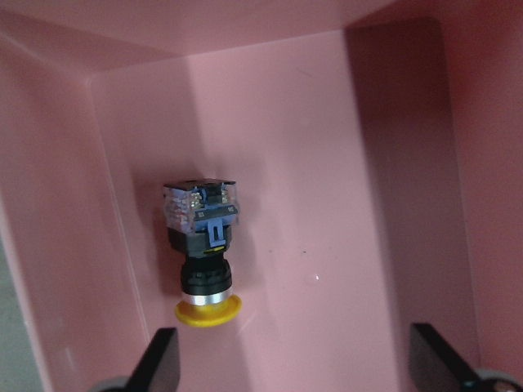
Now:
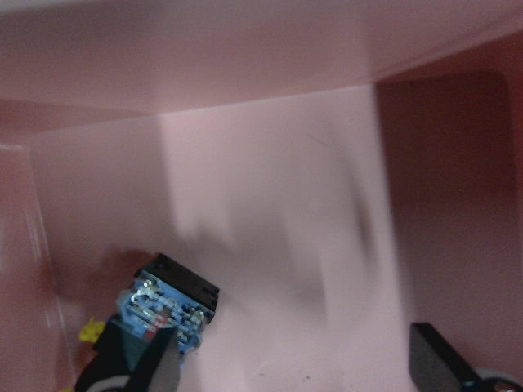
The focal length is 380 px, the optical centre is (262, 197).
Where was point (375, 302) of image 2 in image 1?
[351, 194]
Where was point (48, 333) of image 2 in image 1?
[112, 224]
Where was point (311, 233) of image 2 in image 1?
[303, 144]
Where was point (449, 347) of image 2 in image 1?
on the gripper
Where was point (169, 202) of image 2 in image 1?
[197, 124]
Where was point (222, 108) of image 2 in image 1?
[233, 51]
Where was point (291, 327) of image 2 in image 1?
[291, 215]
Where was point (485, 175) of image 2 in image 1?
[428, 97]
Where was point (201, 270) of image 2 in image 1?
[223, 175]
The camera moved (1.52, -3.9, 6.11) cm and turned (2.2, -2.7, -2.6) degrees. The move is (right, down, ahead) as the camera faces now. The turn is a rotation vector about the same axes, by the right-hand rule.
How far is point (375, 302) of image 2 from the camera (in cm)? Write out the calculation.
Same point in image 1: (351, 194)
Lens distortion: small
Corrected for the turn = (351, 194) rotated by (-2.2, 2.7, 2.6) degrees = (370, 213)
Disparity in y = 213 - 302 = -89 px
Pixels from centre = 213 - 197 = 16 px
Depth = (focal length · move down - pixels from centre · move ahead) / disparity = (380 · (-3.9) - 16 · 6.11) / (-89) = (-1482 - 97.76) / (-89) = -1579.76 / (-89) = 17.8 cm
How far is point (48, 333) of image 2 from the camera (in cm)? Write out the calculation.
Same point in image 1: (112, 224)
Lens distortion: small
Corrected for the turn = (112, 224) rotated by (-2.2, 2.7, 2.6) degrees = (131, 232)
Disparity in y = 232 - 333 = -101 px
Pixels from centre = 232 - 197 = 35 px
Depth = (focal length · move down - pixels from centre · move ahead) / disparity = (380 · (-3.9) - 35 · 6.11) / (-101) = (-1482 - 213.85) / (-101) = -1695.85 / (-101) = 16.8 cm
